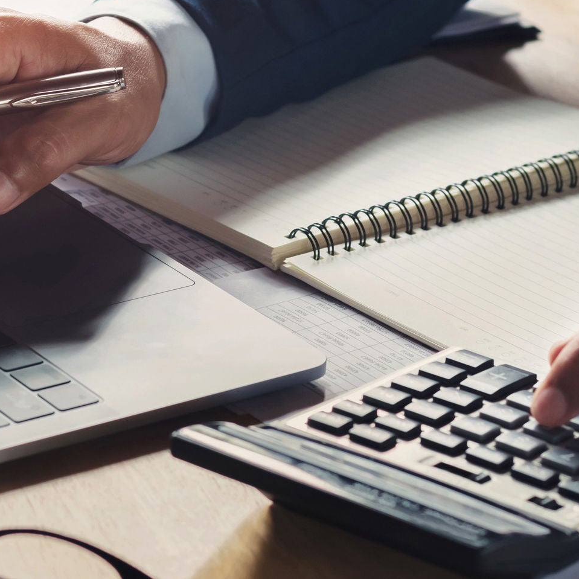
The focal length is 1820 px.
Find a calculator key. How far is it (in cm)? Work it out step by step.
Location: (499, 381)
Opposite edges: (459, 385), (535, 377)
Size in pixels = √((535 - 459)² + (385 - 377)²) = 76 px
Real size ≈ 2.3 cm
Distance from the camera = focal length × real size / size in pixels = 1820 × 2.3 / 76 = 55.1 cm
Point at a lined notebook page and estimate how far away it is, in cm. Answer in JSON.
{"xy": [354, 153], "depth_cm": 73.7}
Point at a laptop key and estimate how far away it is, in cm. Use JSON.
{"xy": [7, 396], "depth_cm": 55.4}
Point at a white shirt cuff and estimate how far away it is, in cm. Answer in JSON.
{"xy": [177, 64], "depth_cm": 73.1}
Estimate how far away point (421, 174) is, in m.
0.714
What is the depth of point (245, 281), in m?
0.641
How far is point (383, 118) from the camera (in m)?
0.775
